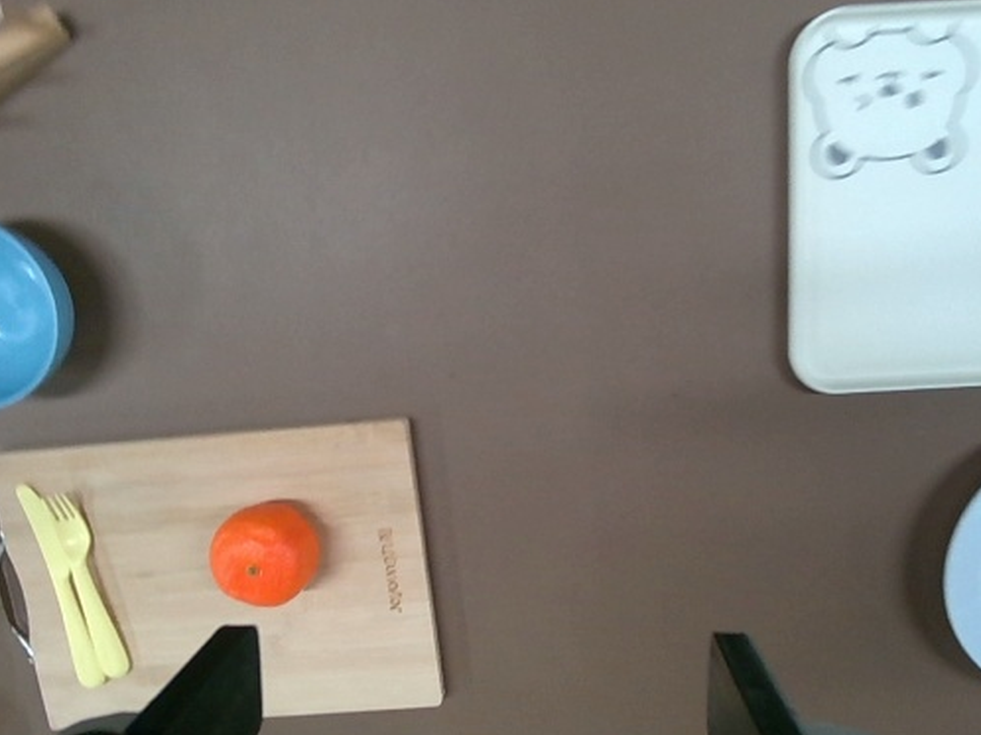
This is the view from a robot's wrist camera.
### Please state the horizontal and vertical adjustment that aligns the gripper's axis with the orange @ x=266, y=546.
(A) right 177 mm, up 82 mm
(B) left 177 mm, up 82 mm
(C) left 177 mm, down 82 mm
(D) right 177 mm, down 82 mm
(C)

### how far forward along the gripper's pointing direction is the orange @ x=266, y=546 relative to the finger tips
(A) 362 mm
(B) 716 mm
(A)

